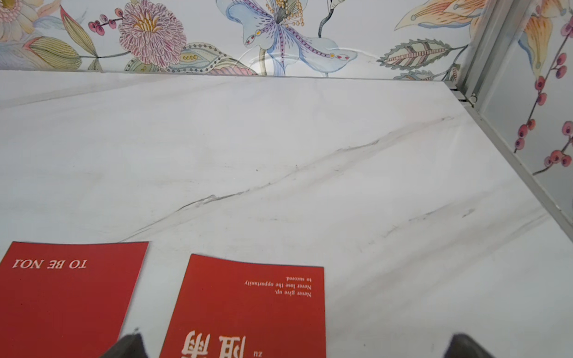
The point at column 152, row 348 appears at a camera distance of 17.7 cm.
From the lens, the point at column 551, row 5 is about 35.0 cm away.
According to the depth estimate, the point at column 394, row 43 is 45.1 cm from the camera.
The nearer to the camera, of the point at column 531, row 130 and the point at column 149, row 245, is the point at column 149, row 245.
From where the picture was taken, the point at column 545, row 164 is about 35.3 cm away.
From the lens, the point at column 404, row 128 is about 34.6 cm away.
